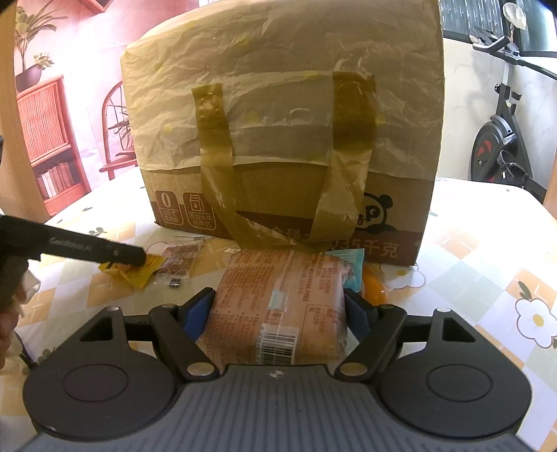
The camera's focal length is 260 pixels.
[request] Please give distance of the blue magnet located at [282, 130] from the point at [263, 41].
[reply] I can't spot any blue magnet.
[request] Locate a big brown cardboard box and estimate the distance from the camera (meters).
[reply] [279, 139], 0.182 meters
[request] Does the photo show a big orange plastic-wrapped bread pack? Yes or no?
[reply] yes
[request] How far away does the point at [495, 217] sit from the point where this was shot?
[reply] 0.249 meters
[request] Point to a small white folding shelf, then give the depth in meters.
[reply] The camera can't see the small white folding shelf from here.
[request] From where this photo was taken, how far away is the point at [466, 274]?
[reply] 0.184 meters
